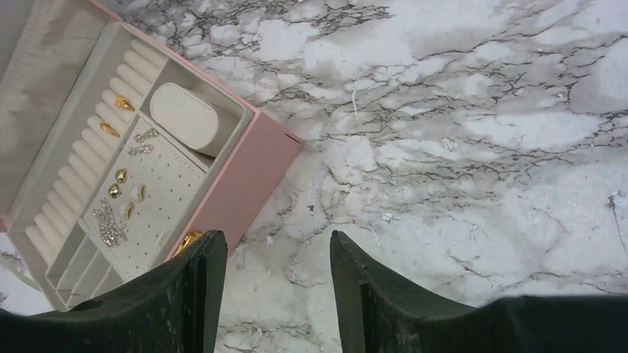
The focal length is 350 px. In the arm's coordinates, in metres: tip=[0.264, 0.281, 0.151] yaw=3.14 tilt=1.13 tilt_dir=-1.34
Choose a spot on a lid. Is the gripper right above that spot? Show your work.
Lid: at (20, 55)
Going straight down, the gripper lands at: (360, 250)
Error right in the image ≈ -0.229 m
Error up in the image ≈ 0.155 m
Image right, in the arm's axes = (cos(yaw), sin(yaw)) = (cos(3.14), sin(3.14)) = (-1.000, 0.002)
Image up, in the arm's axes = (-sin(yaw), cos(yaw)) = (-0.002, -1.000)
Move = error right × image right + error up × image up = -0.229 × (-1.000, 0.002) + 0.155 × (-0.002, -1.000) = (0.229, -0.155) m
Goal = tip + move = (0.264, 0.281) + (0.229, -0.155) = (0.493, 0.126) m
Length of the move = √(0.229² + (-0.155)²) = 0.277 m
Lined up (within 0.02 m)? 0.277 ≥ 0.02, so no
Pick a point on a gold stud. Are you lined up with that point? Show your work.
Gold stud: at (105, 128)
Going straight down, the gripper lands at: (360, 250)
Error right in the image ≈ -0.194 m
Error up in the image ≈ 0.106 m
Image right, in the arm's axes = (cos(yaw), sin(yaw)) = (cos(3.14), sin(3.14)) = (-1.000, 0.002)
Image up, in the arm's axes = (-sin(yaw), cos(yaw)) = (-0.002, -1.000)
Move = error right × image right + error up × image up = -0.194 × (-1.000, 0.002) + 0.106 × (-0.002, -1.000) = (0.194, -0.106) m
Goal = tip + move = (0.264, 0.281) + (0.194, -0.106) = (0.458, 0.175) m
Length of the move = √(0.194² + (-0.106)²) = 0.221 m
Lined up (within 0.02 m)? 0.221 ≥ 0.02, so no
